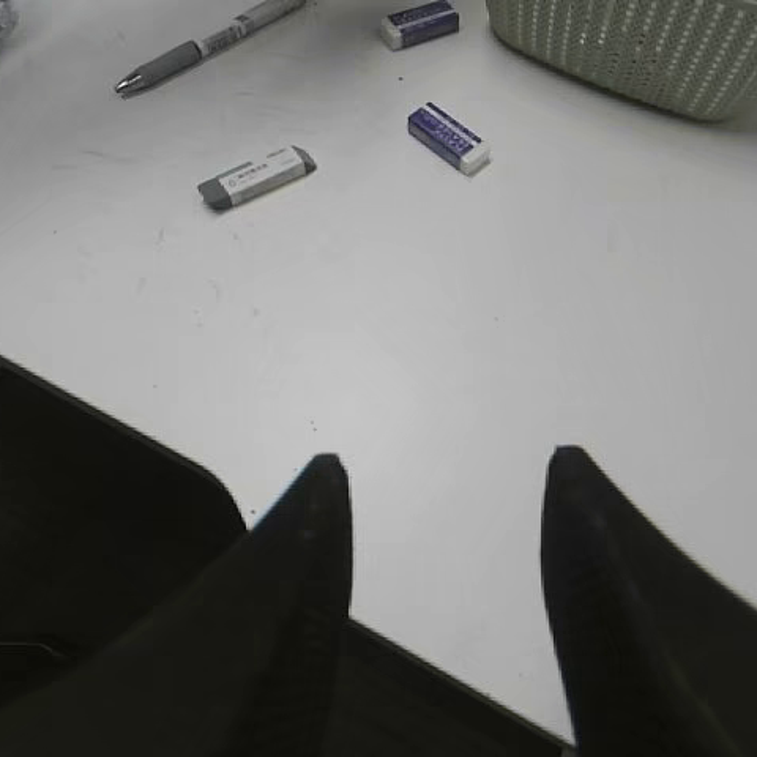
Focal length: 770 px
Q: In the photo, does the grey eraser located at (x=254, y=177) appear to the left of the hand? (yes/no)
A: yes
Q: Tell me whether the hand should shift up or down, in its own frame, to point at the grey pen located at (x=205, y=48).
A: up
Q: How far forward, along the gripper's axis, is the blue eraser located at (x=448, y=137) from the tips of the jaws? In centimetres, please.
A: 35.0 centimetres
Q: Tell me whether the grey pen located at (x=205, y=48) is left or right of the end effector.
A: left
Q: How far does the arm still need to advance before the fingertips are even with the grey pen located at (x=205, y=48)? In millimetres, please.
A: 403 millimetres
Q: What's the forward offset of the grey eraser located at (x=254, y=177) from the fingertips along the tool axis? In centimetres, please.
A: 31.8 centimetres
